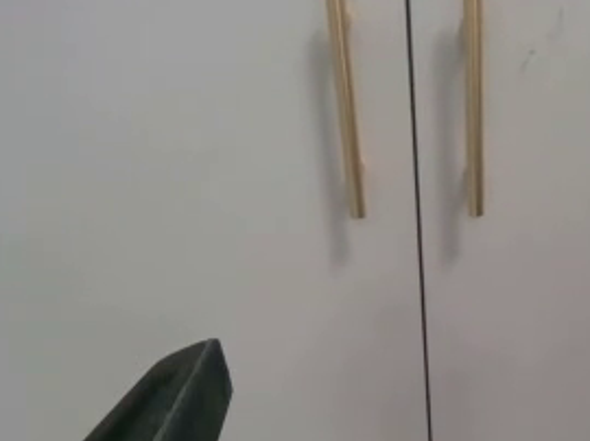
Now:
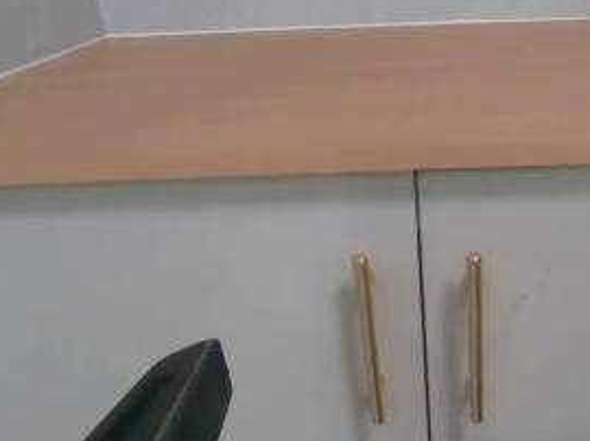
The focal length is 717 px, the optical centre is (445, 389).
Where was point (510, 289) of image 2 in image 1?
[515, 38]
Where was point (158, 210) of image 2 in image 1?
out of view
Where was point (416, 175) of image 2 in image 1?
out of view
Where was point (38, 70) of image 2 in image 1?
out of view
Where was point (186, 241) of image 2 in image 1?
out of view
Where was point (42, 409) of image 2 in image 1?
out of view
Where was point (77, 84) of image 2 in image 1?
out of view
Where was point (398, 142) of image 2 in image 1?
out of view
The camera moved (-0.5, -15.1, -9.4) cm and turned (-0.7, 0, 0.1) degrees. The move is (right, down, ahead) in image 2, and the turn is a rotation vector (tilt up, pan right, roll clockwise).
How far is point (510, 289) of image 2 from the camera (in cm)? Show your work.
Match in image 1: (515, 38)
Lens distortion: small
With the camera's turn undone = (515, 38) rotated by (0.7, 0, -0.1) degrees = (515, 27)
Parallax in y = 27 − 289 = -262 px
Pixels from centre = 27 − 389 = -362 px
Depth = (focal length × move down − pixels from centre × move ahead) ÷ parallax = (717 × (-15.1) − (-362) × (-9.4)) ÷ (-262) = (-10826.7 − 3402.8) ÷ (-262) = -14229.5 ÷ (-262) = 54.3 cm
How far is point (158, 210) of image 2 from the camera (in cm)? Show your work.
Match in image 1: out of view, so can't triangulate
Depth ≈ 49.8 cm
